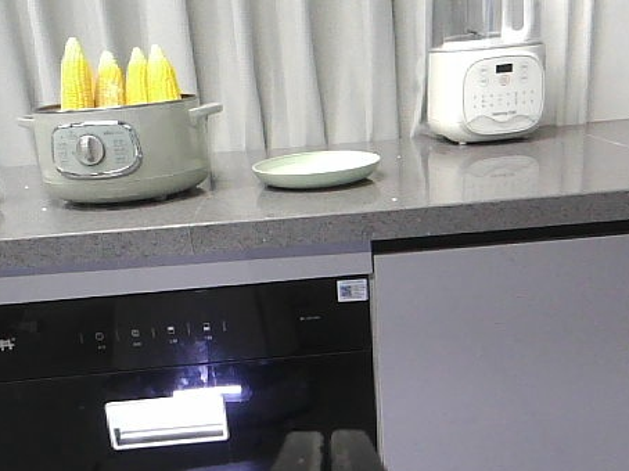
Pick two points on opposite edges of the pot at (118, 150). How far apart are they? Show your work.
True size ≈ 23.4 cm
Edge pixels: (38, 157), (206, 143)
Apparent size = √((206 − 38)² + (157 − 143)²) = 169 px
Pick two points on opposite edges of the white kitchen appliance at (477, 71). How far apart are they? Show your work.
True size ≈ 20.9 cm
Edge pixels: (428, 71), (543, 71)
Apparent size = 543 − 428 = 115 px
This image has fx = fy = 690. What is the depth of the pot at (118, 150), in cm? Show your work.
Depth = focal length × true size / apparent size = 690 × 23.4 / 169 = 95.5 cm
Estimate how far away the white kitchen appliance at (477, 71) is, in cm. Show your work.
Depth = focal length × true size / apparent size = 690 × 20.9 / 115 = 125.4 cm
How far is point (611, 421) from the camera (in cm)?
100.5
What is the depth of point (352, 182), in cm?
103.3
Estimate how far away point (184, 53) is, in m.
1.383
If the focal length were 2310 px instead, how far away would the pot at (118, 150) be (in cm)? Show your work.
Depth = focal length × true size / apparent size = 2310 × 23.4 / 169 = 319.8 cm
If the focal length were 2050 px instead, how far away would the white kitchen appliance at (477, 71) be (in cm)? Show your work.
Depth = focal length × true size / apparent size = 2050 × 20.9 / 115 = 372.6 cm
